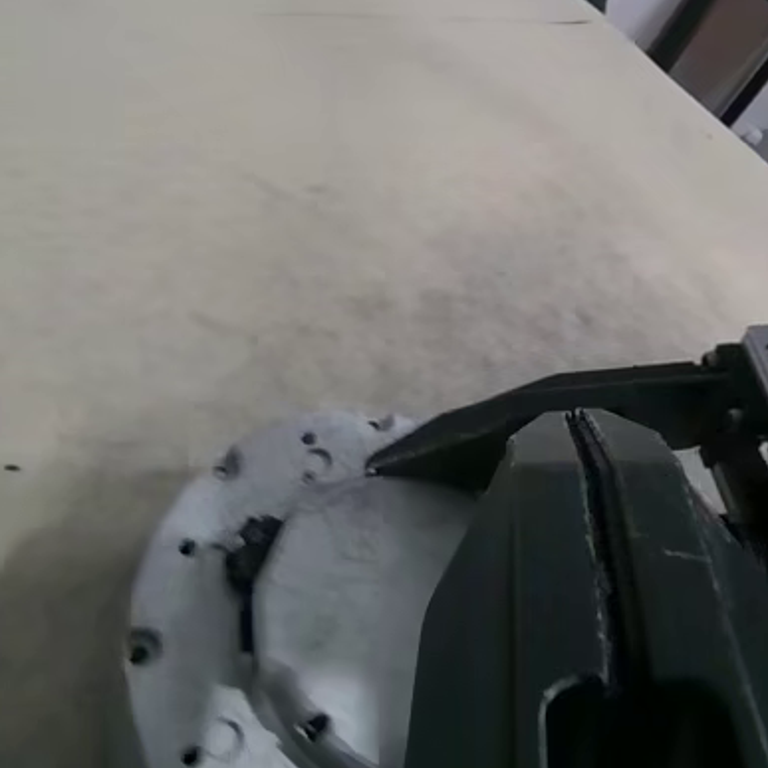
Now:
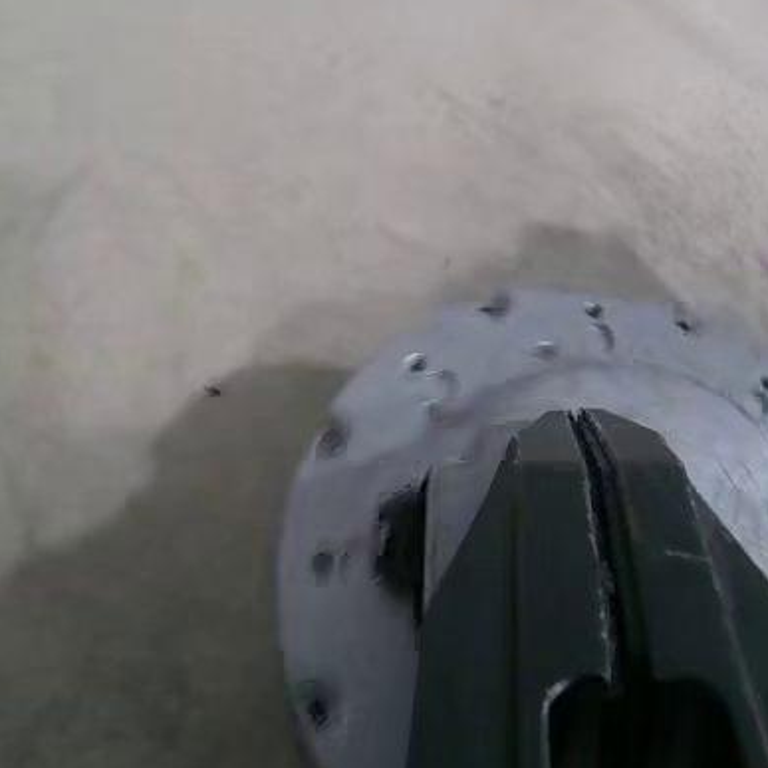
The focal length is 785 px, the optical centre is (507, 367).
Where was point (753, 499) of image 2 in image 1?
hidden
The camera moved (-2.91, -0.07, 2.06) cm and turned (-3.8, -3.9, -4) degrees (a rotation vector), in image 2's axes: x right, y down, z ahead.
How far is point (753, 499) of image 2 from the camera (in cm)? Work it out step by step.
In image 1: hidden, so can't triangulate
Estimated depth ≈ 11.4 cm
